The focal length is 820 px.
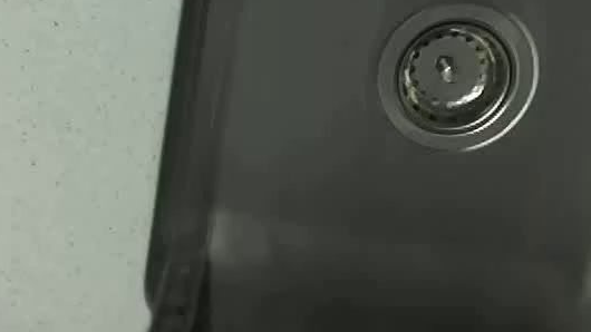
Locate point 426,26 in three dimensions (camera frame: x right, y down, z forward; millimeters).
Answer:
(71, -76, 448)

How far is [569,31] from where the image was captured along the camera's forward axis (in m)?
0.452

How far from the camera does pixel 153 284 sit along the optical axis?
0.504 metres

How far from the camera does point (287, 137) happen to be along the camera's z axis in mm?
472

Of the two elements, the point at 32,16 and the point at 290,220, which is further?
the point at 290,220

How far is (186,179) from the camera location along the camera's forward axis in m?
0.476

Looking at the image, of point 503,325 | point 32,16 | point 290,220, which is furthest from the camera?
point 503,325

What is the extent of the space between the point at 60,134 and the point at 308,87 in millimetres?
144

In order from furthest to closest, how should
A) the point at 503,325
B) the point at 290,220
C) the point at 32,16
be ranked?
the point at 503,325 → the point at 290,220 → the point at 32,16

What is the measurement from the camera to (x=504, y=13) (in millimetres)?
446

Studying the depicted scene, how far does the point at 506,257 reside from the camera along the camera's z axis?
503 millimetres

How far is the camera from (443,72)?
45.9cm

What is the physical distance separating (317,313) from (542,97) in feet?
0.612

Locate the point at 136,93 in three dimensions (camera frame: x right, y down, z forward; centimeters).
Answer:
(-8.9, -4.1, 45.4)

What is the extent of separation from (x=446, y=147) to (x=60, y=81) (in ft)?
0.727

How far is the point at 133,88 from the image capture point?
0.452 m

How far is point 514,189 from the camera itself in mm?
487

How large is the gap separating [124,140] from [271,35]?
4.07 inches

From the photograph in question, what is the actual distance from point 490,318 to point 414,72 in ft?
0.555

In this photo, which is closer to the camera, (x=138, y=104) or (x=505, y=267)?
(x=138, y=104)

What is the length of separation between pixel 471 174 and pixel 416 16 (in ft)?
0.329

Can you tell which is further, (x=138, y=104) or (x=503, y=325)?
(x=503, y=325)

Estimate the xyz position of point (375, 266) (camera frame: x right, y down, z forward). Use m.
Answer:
(0.049, 0.062, 0.502)
